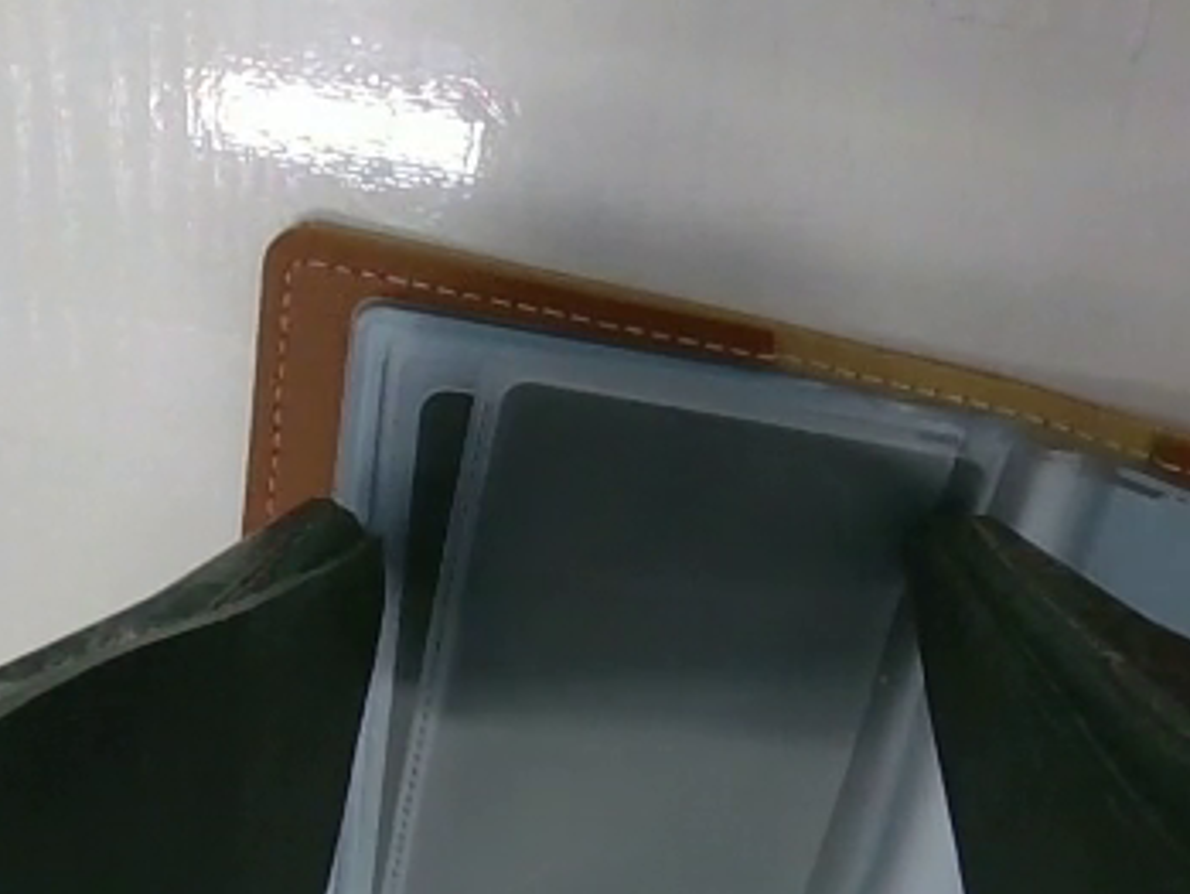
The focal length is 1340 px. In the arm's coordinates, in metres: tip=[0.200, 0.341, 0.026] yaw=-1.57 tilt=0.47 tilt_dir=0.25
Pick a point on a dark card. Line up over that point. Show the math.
Dark card: at (649, 704)
Where the gripper would land: (647, 536)
Offset right in the image ≈ 0.001 m
Offset up in the image ≈ -0.020 m
Image right, in the arm's axes = (cos(yaw), sin(yaw)) = (cos(-1.57), sin(-1.57)) = (0.001, -1.000)
Image up, in the arm's axes = (-sin(yaw), cos(yaw)) = (1.000, 0.001)
Move = offset right * image right + offset up * image up = 0.001 * (0.001, -1.000) + (-0.020) * (1.000, 0.001) = (-0.020, -0.001) m
New position = tip + move = (0.200, 0.341) + (-0.020, -0.001) = (0.180, 0.340) m
Distance to move = sqrt((-0.020)^2 + (-0.001)^2) = 0.02002 m
Lined up already (within 0.02 m)? 0.02002 >= 0.02, so no
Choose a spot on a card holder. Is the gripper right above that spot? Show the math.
Card holder: at (311, 383)
Where the gripper would land: (647, 536)
Offset right in the image ≈ -0.040 m
Offset up in the image ≈ 0.013 m
Image right, in the arm's axes = (cos(yaw), sin(yaw)) = (cos(-1.57), sin(-1.57)) = (0.001, -1.000)
Image up, in the arm's axes = (-sin(yaw), cos(yaw)) = (1.000, 0.001)
Move = offset right * image right + offset up * image up = -0.040 * (0.001, -1.000) + 0.013 * (1.000, 0.001) = (0.013, 0.040) m
New position = tip + move = (0.200, 0.341) + (0.013, 0.040) = (0.213, 0.381) m
Distance to move = sqrt(0.013^2 + 0.040^2) = 0.042 m
Lined up (within 0.02 m)? 0.042 >= 0.02, so no
